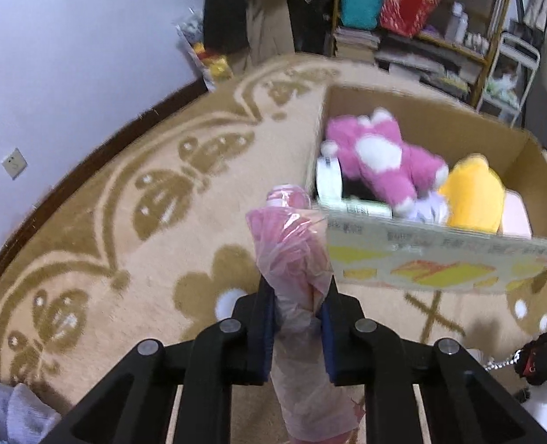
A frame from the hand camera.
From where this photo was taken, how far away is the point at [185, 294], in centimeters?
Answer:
22.7 cm
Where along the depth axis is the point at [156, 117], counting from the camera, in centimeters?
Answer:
112.0 cm
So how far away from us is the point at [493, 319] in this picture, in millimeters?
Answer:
196 mm
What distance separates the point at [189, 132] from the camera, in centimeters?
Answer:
37.9 cm
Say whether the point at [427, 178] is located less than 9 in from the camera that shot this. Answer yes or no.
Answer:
yes
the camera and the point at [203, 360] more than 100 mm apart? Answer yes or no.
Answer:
no
